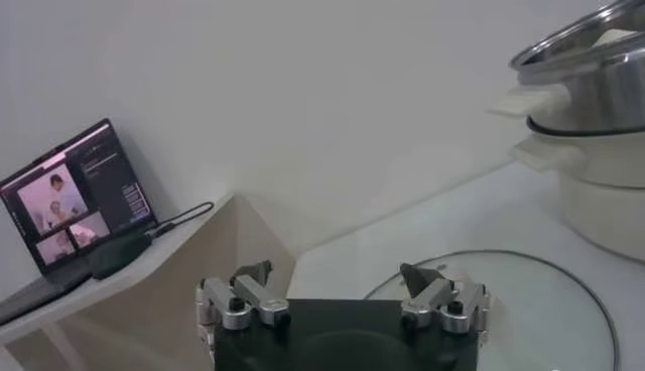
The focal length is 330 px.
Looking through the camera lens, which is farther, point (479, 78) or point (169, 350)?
point (169, 350)

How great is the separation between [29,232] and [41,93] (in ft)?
1.13

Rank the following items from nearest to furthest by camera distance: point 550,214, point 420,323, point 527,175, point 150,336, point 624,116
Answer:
point 420,323
point 624,116
point 550,214
point 527,175
point 150,336

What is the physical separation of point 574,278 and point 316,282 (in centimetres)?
39.3

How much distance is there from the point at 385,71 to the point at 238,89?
11.65 inches

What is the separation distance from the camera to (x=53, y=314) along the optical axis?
0.47 m

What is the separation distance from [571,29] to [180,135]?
69.7cm

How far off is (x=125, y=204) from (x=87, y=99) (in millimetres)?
244

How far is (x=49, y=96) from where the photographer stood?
73.4cm

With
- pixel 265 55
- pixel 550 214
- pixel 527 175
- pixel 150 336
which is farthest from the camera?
pixel 150 336

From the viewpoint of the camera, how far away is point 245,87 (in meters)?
0.67

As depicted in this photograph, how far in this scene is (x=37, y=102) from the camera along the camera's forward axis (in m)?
0.74

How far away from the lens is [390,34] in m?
0.61

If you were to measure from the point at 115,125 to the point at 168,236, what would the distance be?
346mm

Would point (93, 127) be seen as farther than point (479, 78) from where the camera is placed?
Yes

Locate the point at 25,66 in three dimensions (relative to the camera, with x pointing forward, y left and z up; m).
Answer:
(0.721, 0.655, 0.265)

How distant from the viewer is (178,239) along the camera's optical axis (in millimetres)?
534

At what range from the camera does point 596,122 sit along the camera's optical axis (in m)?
0.29

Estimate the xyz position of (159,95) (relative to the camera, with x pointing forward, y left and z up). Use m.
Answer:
(0.700, 0.350, 0.195)

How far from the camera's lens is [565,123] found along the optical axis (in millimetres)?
314

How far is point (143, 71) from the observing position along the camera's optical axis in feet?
2.26

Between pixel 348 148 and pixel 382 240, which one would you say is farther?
pixel 348 148

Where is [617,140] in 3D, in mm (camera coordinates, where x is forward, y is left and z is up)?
(275, -246, 39)
